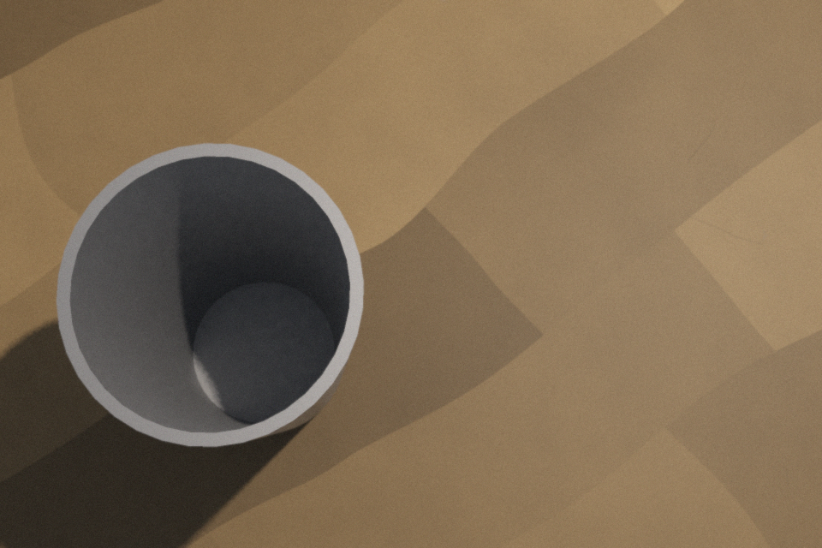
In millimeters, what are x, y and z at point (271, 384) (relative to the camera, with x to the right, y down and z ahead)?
(-41, 33, 424)

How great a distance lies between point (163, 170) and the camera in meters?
0.328

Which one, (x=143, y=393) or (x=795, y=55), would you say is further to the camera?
(x=795, y=55)

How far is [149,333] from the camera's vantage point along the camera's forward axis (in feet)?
1.250

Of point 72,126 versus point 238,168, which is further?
point 72,126

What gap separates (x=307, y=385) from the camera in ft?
1.389

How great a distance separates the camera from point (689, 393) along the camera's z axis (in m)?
0.426

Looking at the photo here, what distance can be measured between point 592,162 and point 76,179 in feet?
0.518

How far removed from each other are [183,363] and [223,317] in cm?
2.2

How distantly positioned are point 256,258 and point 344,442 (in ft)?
0.205

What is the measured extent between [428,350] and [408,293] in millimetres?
18

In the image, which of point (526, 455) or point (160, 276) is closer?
point (160, 276)

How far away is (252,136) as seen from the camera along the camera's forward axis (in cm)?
44.1

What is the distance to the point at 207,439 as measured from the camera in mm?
314

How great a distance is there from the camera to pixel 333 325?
41.3 centimetres

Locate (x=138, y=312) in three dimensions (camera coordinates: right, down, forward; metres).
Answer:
(-0.070, 0.010, 0.371)

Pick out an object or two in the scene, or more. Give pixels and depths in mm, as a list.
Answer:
- cup [211, 295]: 421 mm

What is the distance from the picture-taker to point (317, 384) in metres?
0.316
